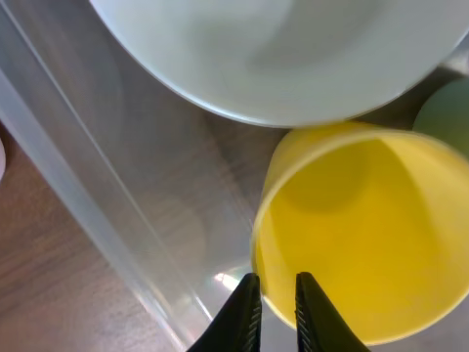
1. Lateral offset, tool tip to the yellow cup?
0.046 m right
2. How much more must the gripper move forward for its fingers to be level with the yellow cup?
roughly 0.058 m
